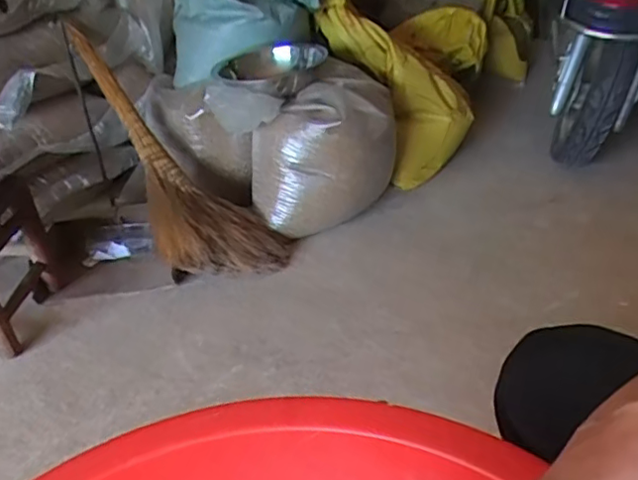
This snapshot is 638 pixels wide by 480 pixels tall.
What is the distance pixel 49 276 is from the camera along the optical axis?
134.5cm

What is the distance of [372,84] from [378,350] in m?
0.628

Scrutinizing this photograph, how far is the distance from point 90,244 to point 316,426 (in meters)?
1.204

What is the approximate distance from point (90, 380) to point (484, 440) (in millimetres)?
937

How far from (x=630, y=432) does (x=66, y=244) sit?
4.573 ft

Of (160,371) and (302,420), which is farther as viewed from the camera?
(160,371)

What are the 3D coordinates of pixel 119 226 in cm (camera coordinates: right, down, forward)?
(-50.4, -3.4, 149.0)

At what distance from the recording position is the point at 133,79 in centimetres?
159.8

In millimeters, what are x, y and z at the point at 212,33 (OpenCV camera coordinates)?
(-272, -527, 1506)

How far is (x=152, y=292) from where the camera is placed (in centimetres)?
134.8

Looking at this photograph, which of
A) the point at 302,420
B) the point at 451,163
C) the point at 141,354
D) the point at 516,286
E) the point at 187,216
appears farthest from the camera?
the point at 451,163

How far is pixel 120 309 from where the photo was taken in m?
1.313

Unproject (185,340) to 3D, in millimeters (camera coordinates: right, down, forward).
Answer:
(-277, 209, 1226)

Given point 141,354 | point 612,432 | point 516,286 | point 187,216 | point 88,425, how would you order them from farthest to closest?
point 516,286 > point 187,216 > point 141,354 > point 88,425 > point 612,432

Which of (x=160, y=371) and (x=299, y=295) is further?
(x=299, y=295)

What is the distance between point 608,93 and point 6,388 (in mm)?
1681

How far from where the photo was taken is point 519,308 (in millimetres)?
1249

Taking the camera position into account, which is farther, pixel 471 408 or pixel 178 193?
pixel 178 193

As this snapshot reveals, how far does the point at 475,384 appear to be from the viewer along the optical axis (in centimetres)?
108.5

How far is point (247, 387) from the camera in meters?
1.109

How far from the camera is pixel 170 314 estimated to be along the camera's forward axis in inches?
50.85

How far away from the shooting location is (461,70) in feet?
6.552

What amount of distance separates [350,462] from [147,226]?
113.5cm
